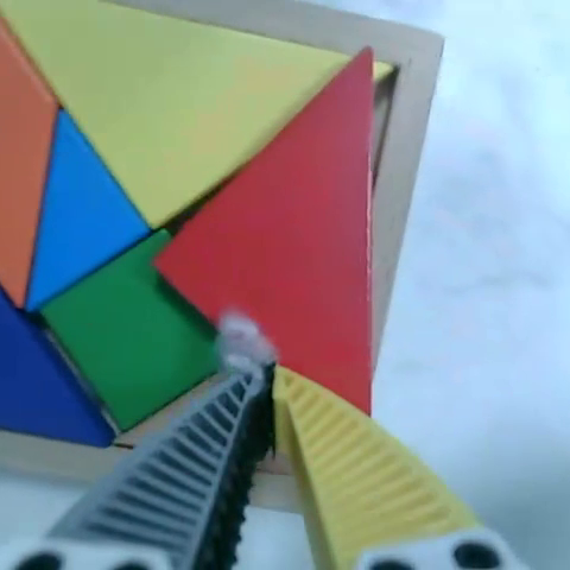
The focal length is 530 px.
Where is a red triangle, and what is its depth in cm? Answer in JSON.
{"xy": [293, 238], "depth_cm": 11.8}
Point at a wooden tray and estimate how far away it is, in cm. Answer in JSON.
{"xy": [410, 156], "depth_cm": 12.8}
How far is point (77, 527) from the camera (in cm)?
7.7
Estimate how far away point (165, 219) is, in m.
0.124
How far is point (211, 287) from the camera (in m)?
0.118
